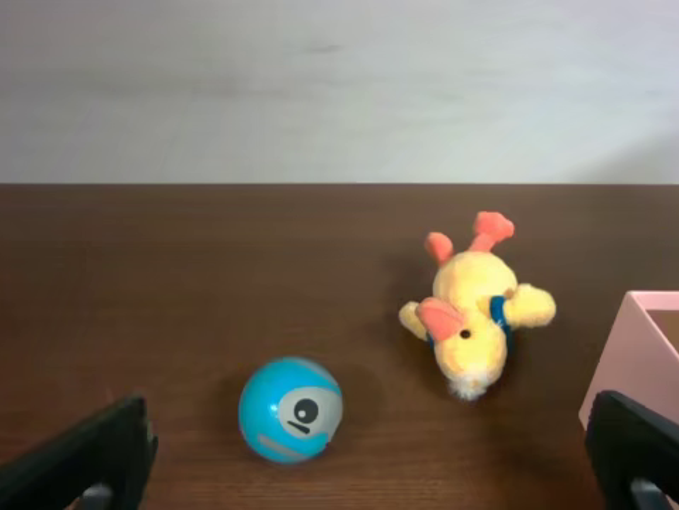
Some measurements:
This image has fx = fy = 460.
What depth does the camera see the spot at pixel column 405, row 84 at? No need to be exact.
0.55 meters
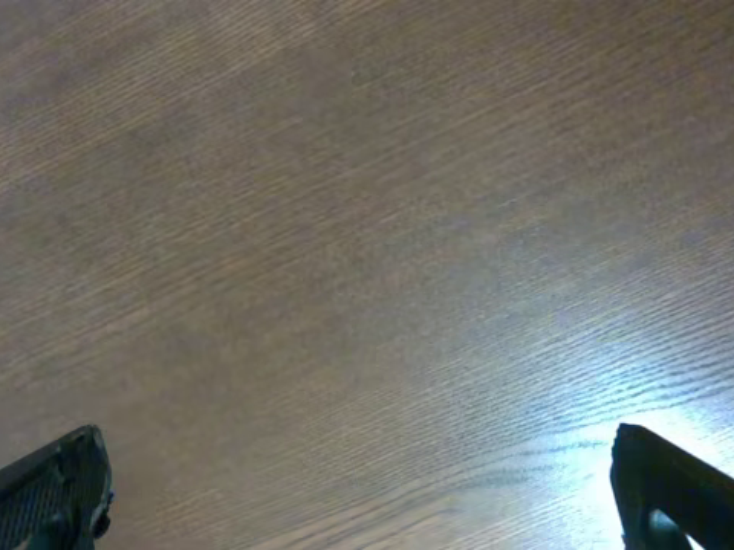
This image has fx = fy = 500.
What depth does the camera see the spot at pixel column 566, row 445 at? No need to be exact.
0.28 meters
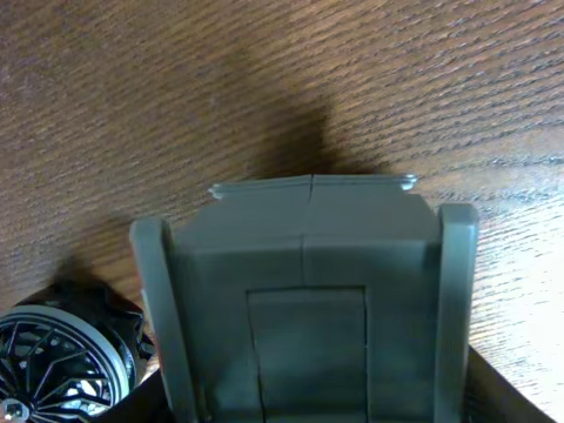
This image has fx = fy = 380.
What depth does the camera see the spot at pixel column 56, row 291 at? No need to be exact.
0.14 meters
